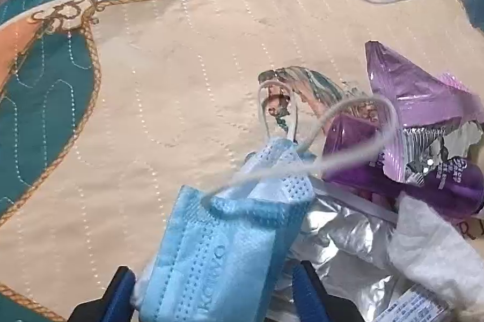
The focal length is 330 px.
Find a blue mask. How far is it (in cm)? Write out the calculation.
Pixel: (221, 255)
Endpoints: (166, 228), (279, 273)
Span in the image = √((279 − 166)² + (273 − 228)²) = 122 px
Actual span ≈ 4.3 cm
Distance = focal length × actual span ÷ span in the image = 330 × 4.3 ÷ 122 = 11.6 cm
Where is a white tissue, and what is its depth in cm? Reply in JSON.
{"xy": [427, 250], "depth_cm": 12.1}
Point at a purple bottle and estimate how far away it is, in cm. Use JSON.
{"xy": [457, 189], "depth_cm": 12.5}
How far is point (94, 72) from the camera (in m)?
0.17
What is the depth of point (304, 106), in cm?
16.9
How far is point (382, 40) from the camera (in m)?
0.18
